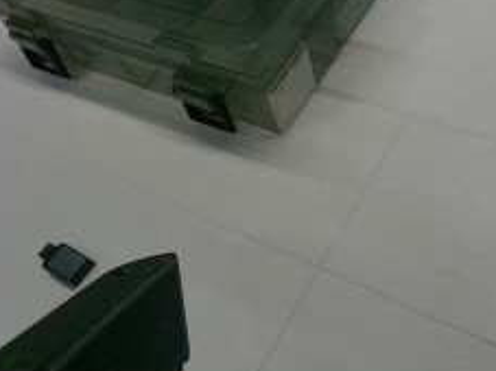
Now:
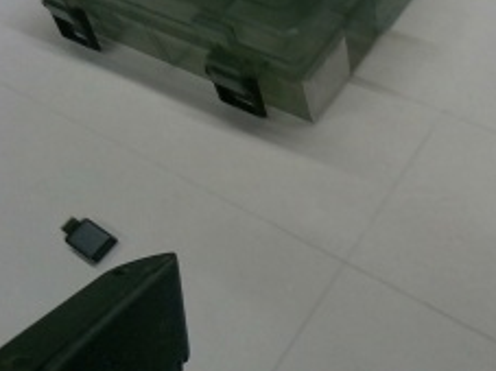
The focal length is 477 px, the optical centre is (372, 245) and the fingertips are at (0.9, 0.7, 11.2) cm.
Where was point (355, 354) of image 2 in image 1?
[335, 356]
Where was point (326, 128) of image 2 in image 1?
[294, 138]
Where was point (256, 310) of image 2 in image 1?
[236, 320]
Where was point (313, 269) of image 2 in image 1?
[289, 276]
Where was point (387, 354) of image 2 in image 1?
[367, 355]
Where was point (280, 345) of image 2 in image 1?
[261, 352]
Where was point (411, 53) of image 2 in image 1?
[374, 60]
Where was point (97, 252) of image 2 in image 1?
[75, 275]
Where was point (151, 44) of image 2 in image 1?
[120, 69]
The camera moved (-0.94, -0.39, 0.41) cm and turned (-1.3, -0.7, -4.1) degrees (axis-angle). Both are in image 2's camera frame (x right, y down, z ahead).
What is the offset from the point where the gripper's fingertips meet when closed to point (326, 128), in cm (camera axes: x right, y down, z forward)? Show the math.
In image 1: (294, 138)
Lens distortion: small
Without the rotation = (294, 138) rotated by (1.3, 0.7, 4.1) degrees = (308, 122)
Disparity in x = 308 − 326 = -18 px
Pixels from centre = 308 − 372 = -64 px
Depth = (focal length × move right − pixels from centre × move ahead) ÷ disparity = (477 × (-0.94) − (-64) × 0.41) ÷ (-18) = (-448.38 − (-26.24)) ÷ (-18) = -422.14 ÷ (-18) = 23.5 cm
Right of the camera = (x − centre x) × depth ÷ focal length = (326 − 372) × 23.5 ÷ 477 = -2.3 cm
Down from the camera = (y − centre y) × depth ÷ focal length = (128 − 245) × 23.5 ÷ 477 = -5.8 cm
Offset = (right, down, depth) − fingertips = (-2.3, -5.8, 23.5) − (0.9, 0.7, 11.2) = (-3.2, -6.5, 12.3) cm
Is that point where the fingertips would close? no
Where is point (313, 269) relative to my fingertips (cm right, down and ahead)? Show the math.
In image 1: (289, 276)
Lens distortion: small
Without the rotation = (289, 276) rotated by (1.3, 0.7, 4.1) degrees = (293, 259)
Disparity in x = 293 − 313 = -20 px
Pixels from centre = 293 − 372 = -79 px
Depth = (focal length × move right − pixels from centre × move ahead) ÷ disparity = (477 × (-0.94) − (-79) × 0.41) ÷ (-20) = (-448.38 − (-32.39)) ÷ (-20) = -415.99 ÷ (-20) = 20.8 cm
Right of the camera = (x − centre x) × depth ÷ focal length = (313 − 372) × 20.8 ÷ 477 = -2.6 cm
Down from the camera = (y − centre y) × depth ÷ focal length = (269 − 245) × 20.8 ÷ 477 = 1.0 cm
Offset = (right, down, depth) − fingertips = (-2.6, 1.0, 20.8) − (0.9, 0.7, 11.2) = (-3.5, 0.3, 9.6) cm
Is that point where the fingertips would close? no
